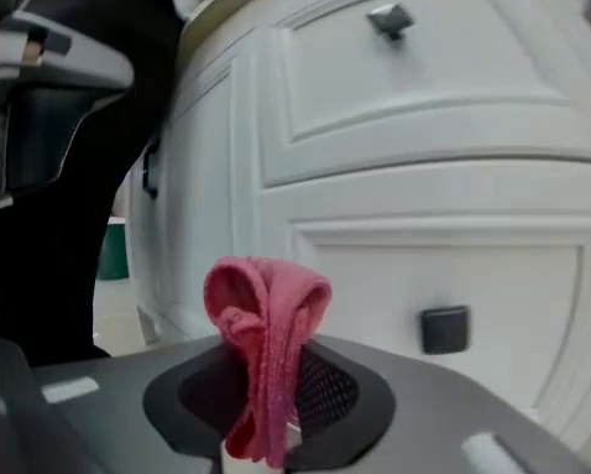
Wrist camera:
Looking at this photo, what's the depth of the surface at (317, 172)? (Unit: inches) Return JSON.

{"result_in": 5.3}

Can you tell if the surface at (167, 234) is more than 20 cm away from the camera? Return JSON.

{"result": true}

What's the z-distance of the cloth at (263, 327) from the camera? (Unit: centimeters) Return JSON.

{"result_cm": 7.8}

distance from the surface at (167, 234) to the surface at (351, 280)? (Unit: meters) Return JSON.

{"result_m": 0.318}

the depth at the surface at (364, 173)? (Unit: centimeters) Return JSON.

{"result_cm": 11.8}

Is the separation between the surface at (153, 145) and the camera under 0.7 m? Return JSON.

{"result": true}

